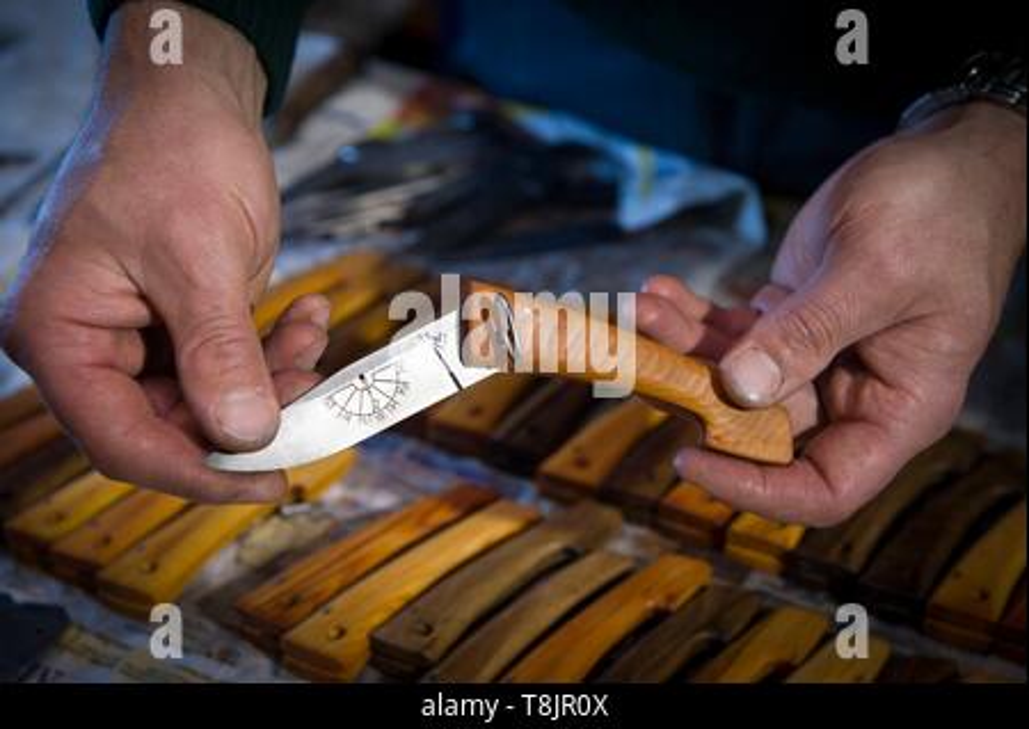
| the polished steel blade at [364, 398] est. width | 2.2 centimeters. |
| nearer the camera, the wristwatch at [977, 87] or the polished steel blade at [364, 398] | The polished steel blade. |
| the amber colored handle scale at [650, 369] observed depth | 67.6 centimeters. |
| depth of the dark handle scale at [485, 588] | 76.3 centimeters. |
